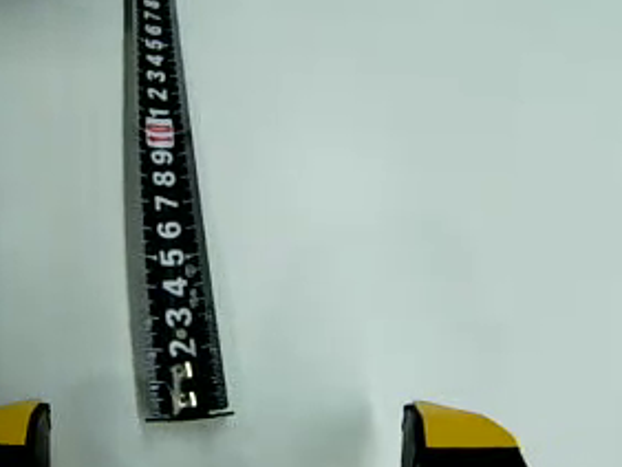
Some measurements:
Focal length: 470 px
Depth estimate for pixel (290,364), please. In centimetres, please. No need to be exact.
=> 15 cm
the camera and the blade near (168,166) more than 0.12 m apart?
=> yes
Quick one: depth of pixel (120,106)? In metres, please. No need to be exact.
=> 0.17 m
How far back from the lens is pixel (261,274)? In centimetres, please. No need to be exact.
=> 16 cm
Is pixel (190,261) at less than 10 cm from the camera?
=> no
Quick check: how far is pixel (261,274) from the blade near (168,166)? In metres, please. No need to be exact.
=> 0.05 m
